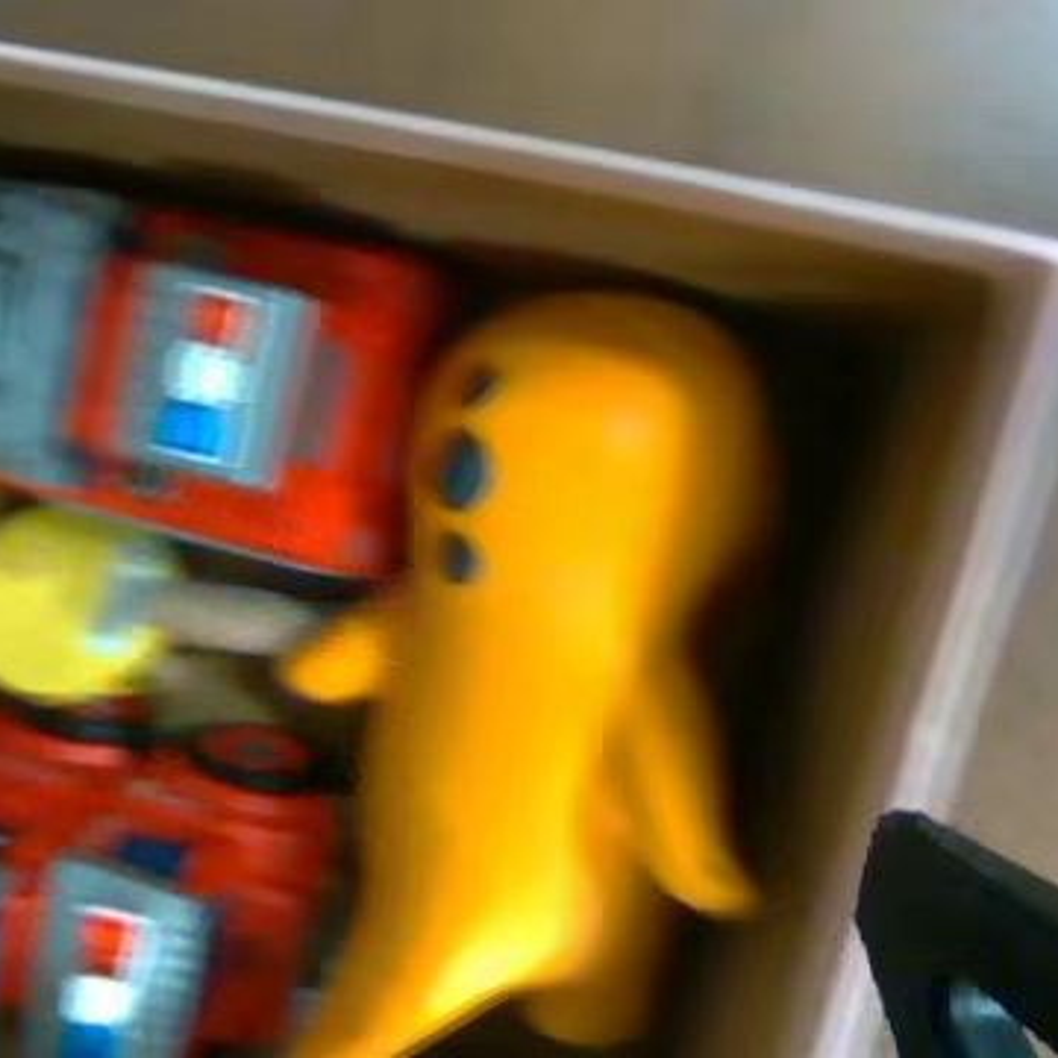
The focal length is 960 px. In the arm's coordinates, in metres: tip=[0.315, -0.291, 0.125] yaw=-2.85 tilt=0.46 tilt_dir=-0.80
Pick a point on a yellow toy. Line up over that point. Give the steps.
Yellow toy: pixel (542, 774)
Going straight down, the gripper lands at: (500, 713)
Gap right in the image: about 0.007 m
Gap up in the image: about -0.011 m
Image right, in the arm's axes = (cos(yaw), sin(yaw)) = (cos(-2.85), sin(-2.85)) = (-0.958, -0.287)
Image up, in the arm's axes = (-sin(yaw), cos(yaw)) = (0.287, -0.958)
Move = gap right * image right + gap up * image up = 0.007 * (-0.958, -0.287) + (-0.011) * (0.287, -0.958) = (-0.010, 0.009) m
Target = tip + move = (0.315, -0.291) + (-0.010, 0.009) = (0.305, -0.282) m
Length of the move = sqrt((-0.010)^2 + 0.009^2) = 0.013 m
Lined up before moving (within 0.02 m)? 0.013 < 0.02, so yes
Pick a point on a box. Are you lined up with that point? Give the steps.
Box: pixel (933, 442)
Going straight down, the gripper lands at: (500, 713)
Gap right in the image: about 0.063 m
Gap up in the image: about 0.045 m
Image right, in the arm's axes = (cos(yaw), sin(yaw)) = (cos(-2.85), sin(-2.85)) = (-0.958, -0.287)
Image up, in the arm's axes = (-sin(yaw), cos(yaw)) = (0.287, -0.958)
Move = gap right * image right + gap up * image up = 0.063 * (-0.958, -0.287) + 0.045 * (0.287, -0.958) = (-0.047, -0.061) m
Target = tip + move = (0.315, -0.291) + (-0.047, -0.061) = (0.268, -0.352) m
Length of the move = sqrt((-0.047)^2 + (-0.061)^2) = 0.077 m
Lined up (within 0.02 m)? 0.077 >= 0.02, so no
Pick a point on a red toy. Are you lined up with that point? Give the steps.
Red toy: pixel (260, 324)
Going straight down, the gripper lands at: (500, 713)
Gap right in the image: about -0.040 m
Gap up in the image: about 0.064 m
Image right, in the arm's axes = (cos(yaw), sin(yaw)) = (cos(-2.85), sin(-2.85)) = (-0.958, -0.287)
Image up, in the arm's axes = (-sin(yaw), cos(yaw)) = (0.287, -0.958)
Move = gap right * image right + gap up * image up = -0.040 * (-0.958, -0.287) + 0.064 * (0.287, -0.958) = (0.057, -0.050) m
Target = tip + move = (0.315, -0.291) + (0.057, -0.050) = (0.372, -0.341) m
Length of the move = sqrt(0.057^2 + (-0.050)^2) = 0.076 m
Lined up (within 0.02 m)? 0.076 >= 0.02, so no
